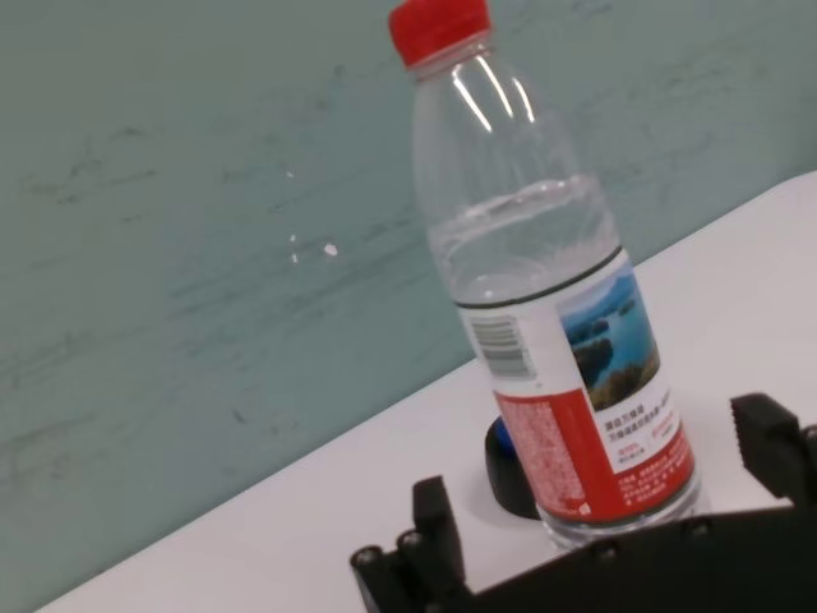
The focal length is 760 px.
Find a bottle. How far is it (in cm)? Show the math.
Position in the image: (534, 267)
Edge pixels: (451, 294), (615, 231)
Span in pixels = sqrt((615 - 451)^2 + (294 - 231)^2) = 176 px
Actual span ≈ 6.0 cm
Depth = focal length * actual span / span in pixels = 760 * 6.0 / 176 = 25.9 cm
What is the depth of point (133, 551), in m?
0.504
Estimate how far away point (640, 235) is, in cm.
66.2
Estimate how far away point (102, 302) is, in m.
0.479
